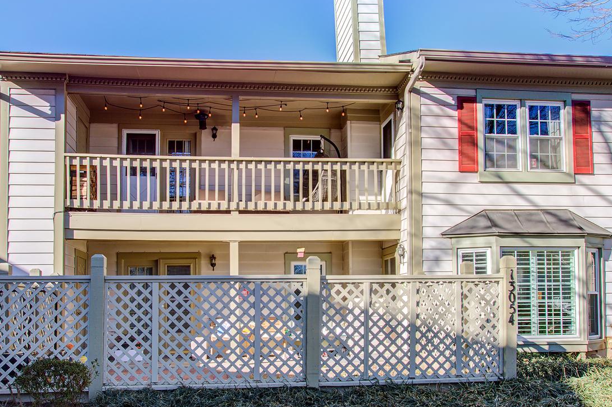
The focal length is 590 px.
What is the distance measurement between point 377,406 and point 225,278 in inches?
91.0

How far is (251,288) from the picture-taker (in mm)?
6982

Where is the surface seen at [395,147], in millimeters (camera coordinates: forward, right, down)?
(11386, 1733, -1086)

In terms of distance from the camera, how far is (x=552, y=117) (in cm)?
1088

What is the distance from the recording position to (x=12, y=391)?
6343 millimetres

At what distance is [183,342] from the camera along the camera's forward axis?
6.72m

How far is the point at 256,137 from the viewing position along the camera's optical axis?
12826 mm

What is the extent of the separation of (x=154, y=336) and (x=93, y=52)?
5.62 meters

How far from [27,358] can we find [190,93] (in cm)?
595

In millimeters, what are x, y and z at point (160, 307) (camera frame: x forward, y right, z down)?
(6740, -1682, 1203)

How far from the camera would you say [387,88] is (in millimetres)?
11254

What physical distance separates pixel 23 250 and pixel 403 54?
296 inches

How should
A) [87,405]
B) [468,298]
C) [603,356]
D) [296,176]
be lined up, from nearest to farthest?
[87,405]
[468,298]
[603,356]
[296,176]

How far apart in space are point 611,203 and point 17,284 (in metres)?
9.79

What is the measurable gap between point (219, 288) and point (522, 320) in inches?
215

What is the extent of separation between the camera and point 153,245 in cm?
1214

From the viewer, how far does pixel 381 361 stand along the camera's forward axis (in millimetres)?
7075

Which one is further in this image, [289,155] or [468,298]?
[289,155]

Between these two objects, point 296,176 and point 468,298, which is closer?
point 468,298

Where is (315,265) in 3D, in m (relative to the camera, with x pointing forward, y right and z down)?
(6.92, 0.11, 0.74)

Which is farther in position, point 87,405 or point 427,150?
point 427,150

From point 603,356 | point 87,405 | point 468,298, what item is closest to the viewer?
point 87,405

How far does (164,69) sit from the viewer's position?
33.9 feet
